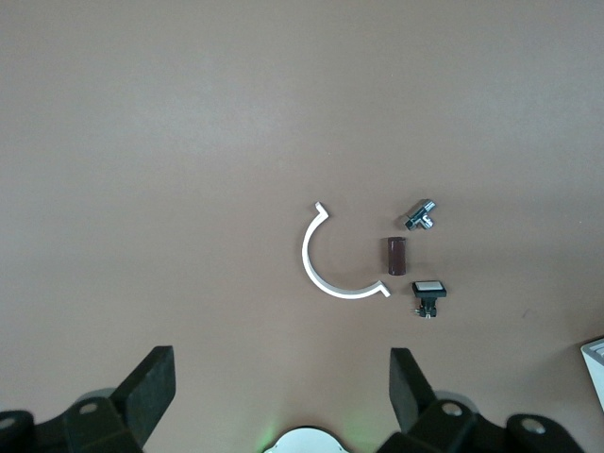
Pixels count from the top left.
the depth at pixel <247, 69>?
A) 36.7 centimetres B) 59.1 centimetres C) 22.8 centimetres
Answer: B) 59.1 centimetres
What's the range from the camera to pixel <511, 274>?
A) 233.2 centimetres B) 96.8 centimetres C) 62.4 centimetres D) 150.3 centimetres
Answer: C) 62.4 centimetres
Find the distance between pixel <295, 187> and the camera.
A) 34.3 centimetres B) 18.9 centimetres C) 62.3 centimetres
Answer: C) 62.3 centimetres
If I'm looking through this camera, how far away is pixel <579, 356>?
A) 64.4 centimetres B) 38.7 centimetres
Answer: A) 64.4 centimetres
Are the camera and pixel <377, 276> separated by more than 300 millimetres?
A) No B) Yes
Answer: B) Yes
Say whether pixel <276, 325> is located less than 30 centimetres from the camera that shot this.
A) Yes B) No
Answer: B) No
